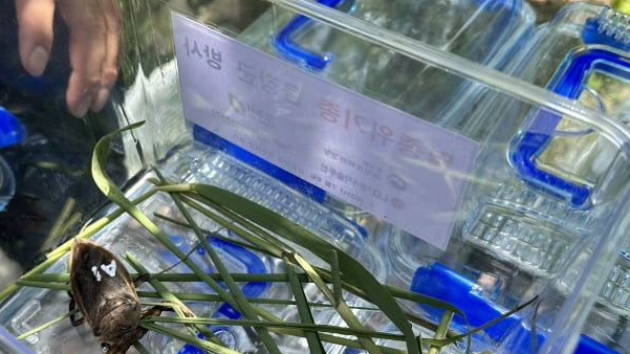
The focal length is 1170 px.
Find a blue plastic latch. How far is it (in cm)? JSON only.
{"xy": [481, 311], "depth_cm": 54.2}
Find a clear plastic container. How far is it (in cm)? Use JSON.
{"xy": [407, 10], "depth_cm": 70.0}
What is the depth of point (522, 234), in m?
0.541
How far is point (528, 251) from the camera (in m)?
0.541
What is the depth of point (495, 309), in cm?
53.9
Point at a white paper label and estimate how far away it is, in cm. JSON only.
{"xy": [325, 132], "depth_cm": 53.9}
